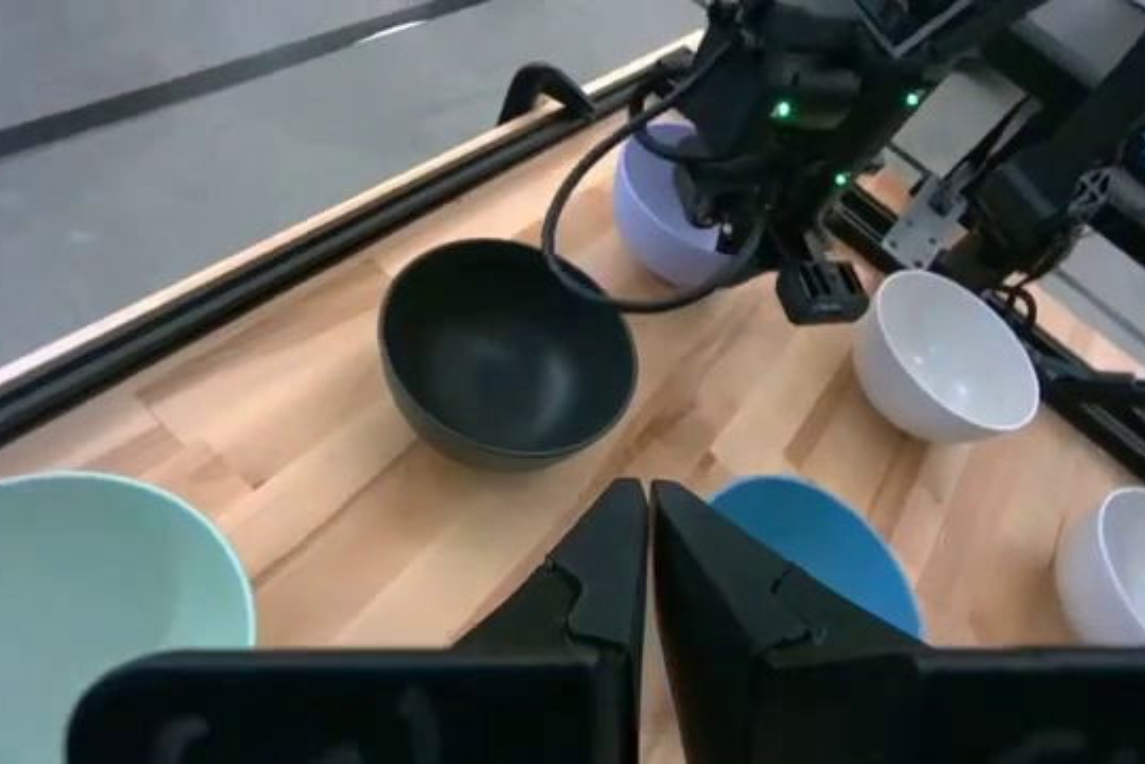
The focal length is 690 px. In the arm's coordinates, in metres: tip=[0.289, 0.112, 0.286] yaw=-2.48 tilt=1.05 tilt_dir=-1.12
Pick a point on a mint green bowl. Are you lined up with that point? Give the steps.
Mint green bowl: at (73, 584)
Going straight down, the gripper lands: below the image
Error right in the image ≈ -0.155 m
Error up in the image ≈ 0.061 m
Image right, in the arm's axes = (cos(yaw), sin(yaw)) = (cos(-2.48), sin(-2.48)) = (-0.789, -0.614)
Image up, in the arm's axes = (-sin(yaw), cos(yaw)) = (0.614, -0.789)
Move = error right × image right + error up × image up = -0.155 × (-0.789, -0.614) + 0.061 × (0.614, -0.789) = (0.160, 0.047) m
Goal = tip + move = (0.289, 0.112) + (0.160, 0.047) = (0.449, 0.159) m
Length of the move = √(0.160² + 0.047²) = 0.167 m
Lined up (within 0.02 m)? 0.167 ≥ 0.02, so no
